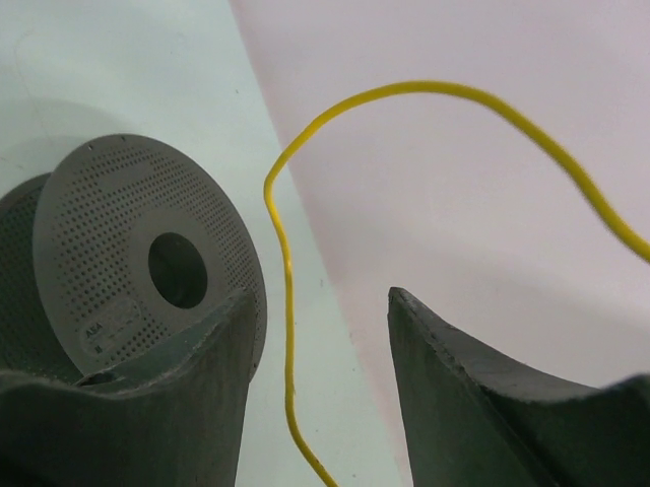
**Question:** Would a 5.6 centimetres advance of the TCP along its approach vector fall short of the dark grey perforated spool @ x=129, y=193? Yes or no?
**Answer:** Yes.

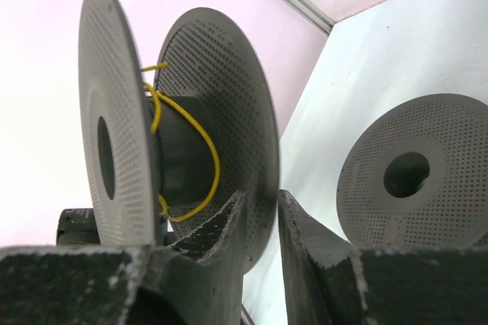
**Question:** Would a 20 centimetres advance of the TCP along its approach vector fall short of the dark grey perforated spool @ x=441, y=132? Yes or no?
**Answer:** No.

